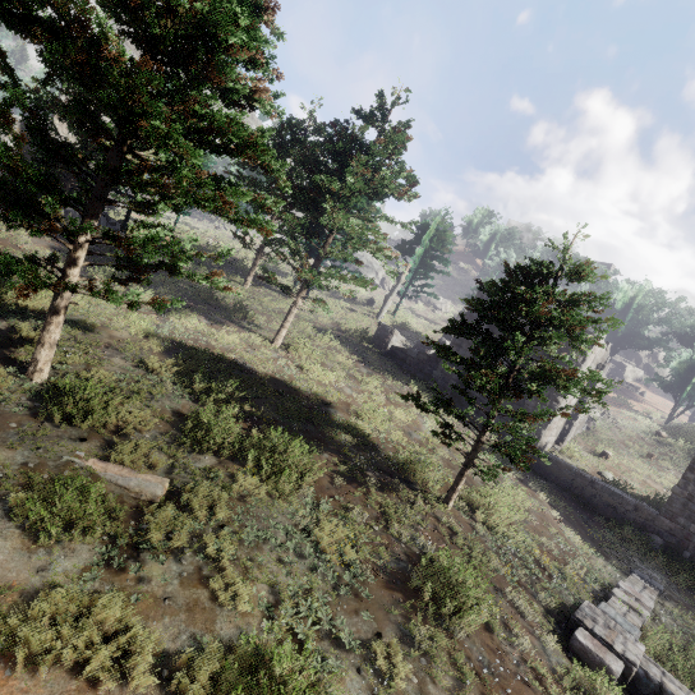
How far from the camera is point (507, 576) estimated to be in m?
10.0

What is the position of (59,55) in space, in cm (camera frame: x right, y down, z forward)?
(-467, -471, 649)

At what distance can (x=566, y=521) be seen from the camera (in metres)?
15.1

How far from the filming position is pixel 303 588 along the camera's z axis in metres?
7.04

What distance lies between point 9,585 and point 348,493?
688 centimetres

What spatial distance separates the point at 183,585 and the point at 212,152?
7480 mm

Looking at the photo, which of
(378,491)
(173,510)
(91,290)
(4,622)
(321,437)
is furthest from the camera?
(321,437)

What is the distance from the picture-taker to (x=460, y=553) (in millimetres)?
8966

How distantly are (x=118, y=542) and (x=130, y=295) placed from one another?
5.19 m

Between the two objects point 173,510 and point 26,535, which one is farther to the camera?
point 173,510

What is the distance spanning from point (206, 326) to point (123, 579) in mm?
11947

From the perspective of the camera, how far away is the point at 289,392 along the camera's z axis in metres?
14.2

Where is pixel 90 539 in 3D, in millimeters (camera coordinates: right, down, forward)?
(-3740, 2792, 5745)

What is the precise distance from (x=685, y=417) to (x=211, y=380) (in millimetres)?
62536

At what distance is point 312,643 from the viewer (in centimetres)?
608

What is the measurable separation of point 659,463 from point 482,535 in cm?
2317

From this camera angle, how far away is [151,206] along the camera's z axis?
933 cm

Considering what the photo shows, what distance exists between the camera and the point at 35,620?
4489 mm

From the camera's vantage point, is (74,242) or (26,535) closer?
(26,535)

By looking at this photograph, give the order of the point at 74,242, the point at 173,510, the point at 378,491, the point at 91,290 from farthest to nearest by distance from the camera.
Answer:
the point at 378,491 → the point at 74,242 → the point at 91,290 → the point at 173,510

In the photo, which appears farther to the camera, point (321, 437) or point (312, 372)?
point (312, 372)

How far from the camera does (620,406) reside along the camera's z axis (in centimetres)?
3796

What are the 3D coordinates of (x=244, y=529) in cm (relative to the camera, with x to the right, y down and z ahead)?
(-185, 327, 721)
